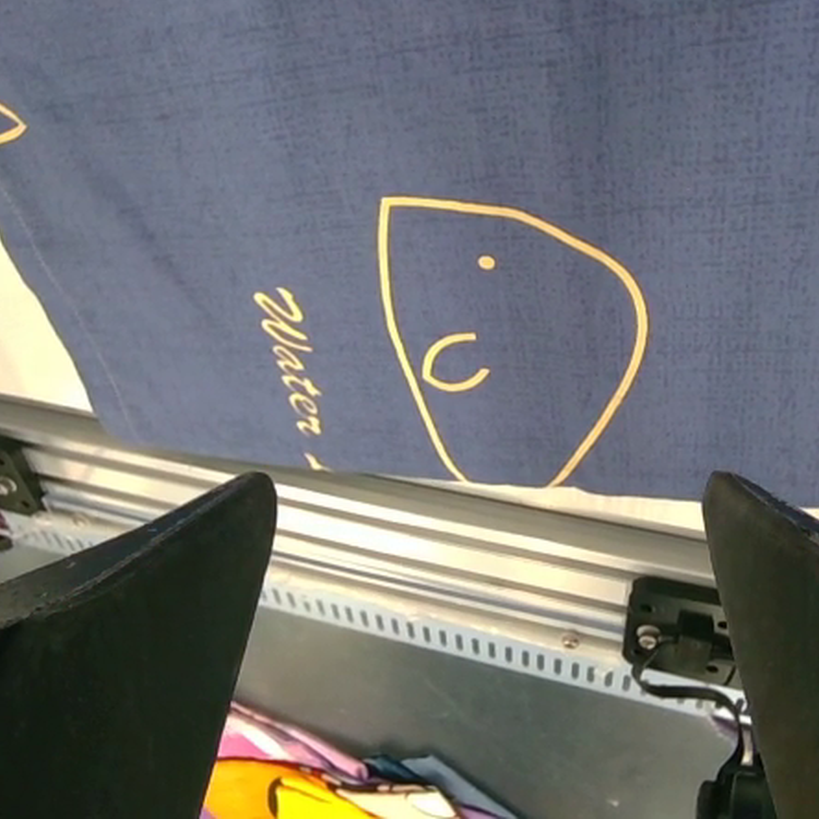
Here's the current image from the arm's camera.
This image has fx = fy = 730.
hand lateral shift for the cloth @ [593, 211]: Right 3.6 cm
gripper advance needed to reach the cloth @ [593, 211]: 13.6 cm
